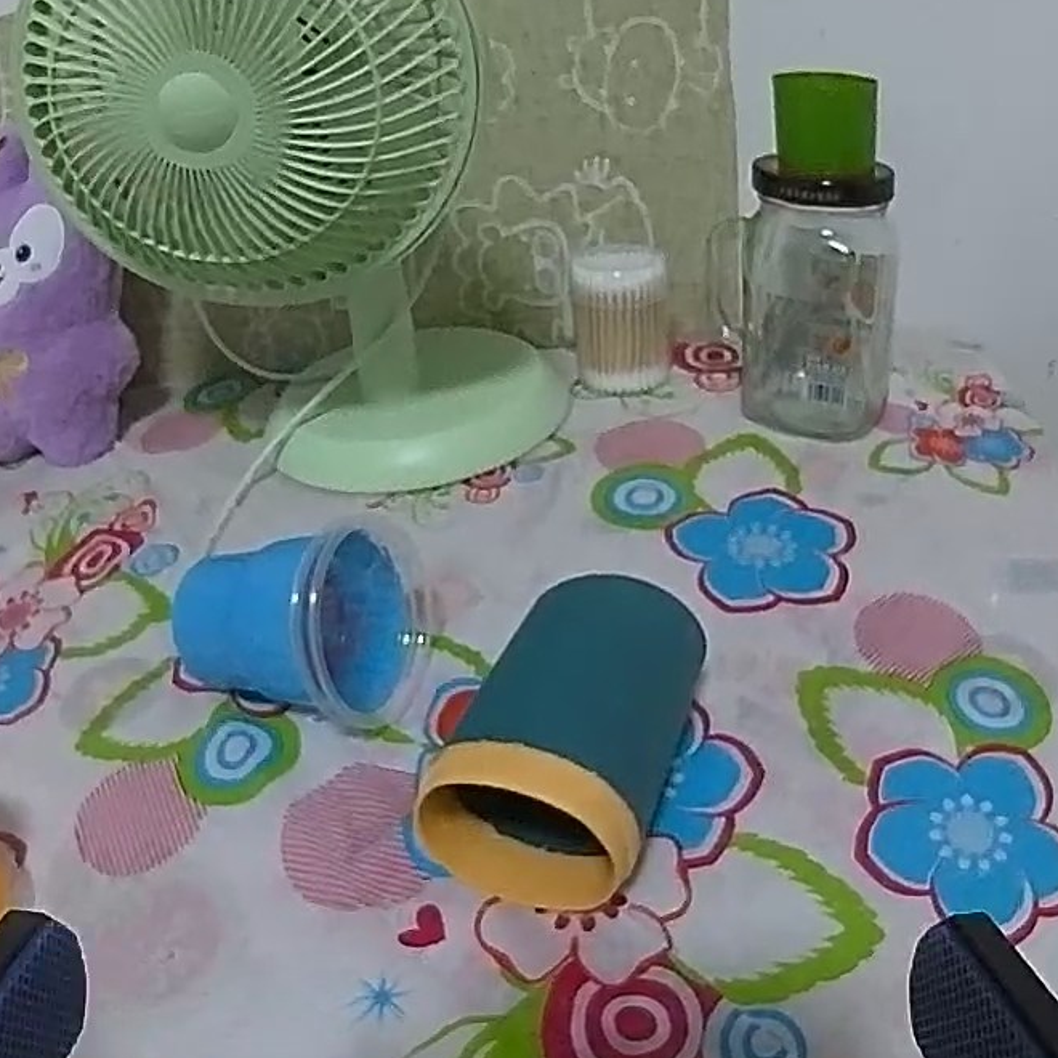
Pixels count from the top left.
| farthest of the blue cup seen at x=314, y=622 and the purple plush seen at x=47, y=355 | The purple plush |
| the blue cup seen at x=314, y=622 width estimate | 6 centimeters |
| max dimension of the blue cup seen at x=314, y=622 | 10 centimeters |
